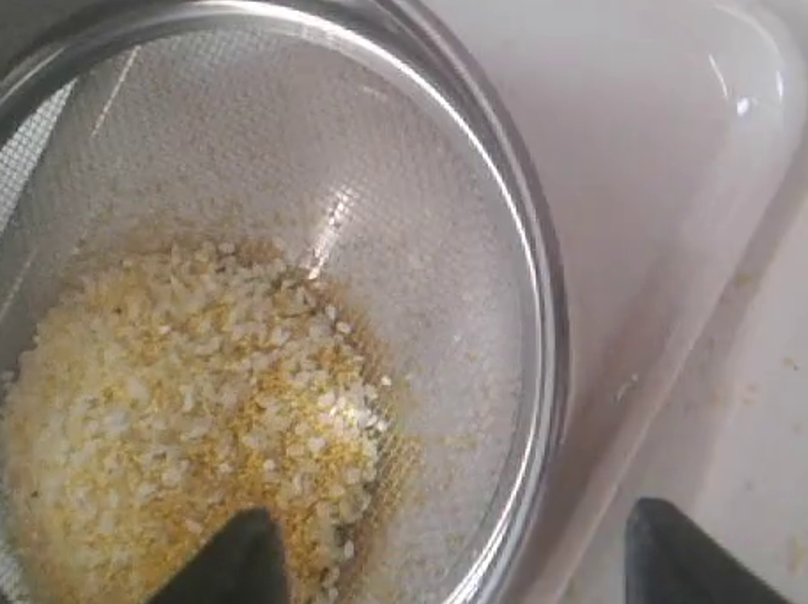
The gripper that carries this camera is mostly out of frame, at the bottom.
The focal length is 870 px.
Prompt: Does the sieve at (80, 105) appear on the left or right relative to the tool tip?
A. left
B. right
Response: A

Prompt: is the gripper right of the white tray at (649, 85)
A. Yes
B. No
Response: B

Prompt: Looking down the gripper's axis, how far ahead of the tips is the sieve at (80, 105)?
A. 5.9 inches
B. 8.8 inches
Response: A

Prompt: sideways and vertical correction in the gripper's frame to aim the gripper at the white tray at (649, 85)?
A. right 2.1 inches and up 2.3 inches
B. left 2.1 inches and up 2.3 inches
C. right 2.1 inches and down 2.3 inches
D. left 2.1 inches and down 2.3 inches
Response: A

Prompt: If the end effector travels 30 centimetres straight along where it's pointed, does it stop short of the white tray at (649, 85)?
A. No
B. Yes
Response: A

